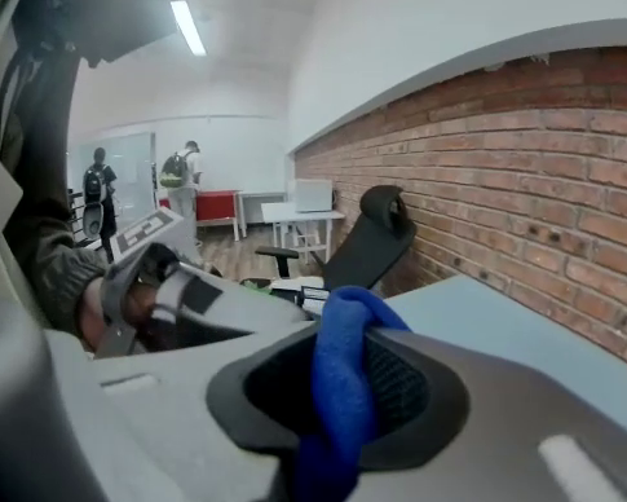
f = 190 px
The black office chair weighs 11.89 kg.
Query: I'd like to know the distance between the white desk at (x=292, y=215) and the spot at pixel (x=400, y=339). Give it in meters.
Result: The actual distance between the white desk at (x=292, y=215) and the spot at pixel (x=400, y=339) is close to 1.51 m.
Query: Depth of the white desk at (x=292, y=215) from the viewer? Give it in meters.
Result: The depth of the white desk at (x=292, y=215) is 1.54 m.
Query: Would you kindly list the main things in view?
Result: Blue cloth, office chair, desks, brick wall, people, ceiling light
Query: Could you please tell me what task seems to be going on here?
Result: Handling a blue cloth
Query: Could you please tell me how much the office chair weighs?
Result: 11.89 kg
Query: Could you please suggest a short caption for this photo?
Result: Wrist-camera view of a brick-walled workspace
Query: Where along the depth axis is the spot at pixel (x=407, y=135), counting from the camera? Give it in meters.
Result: The distance from the camera to the spot at pixel (x=407, y=135) is 0.71 m.
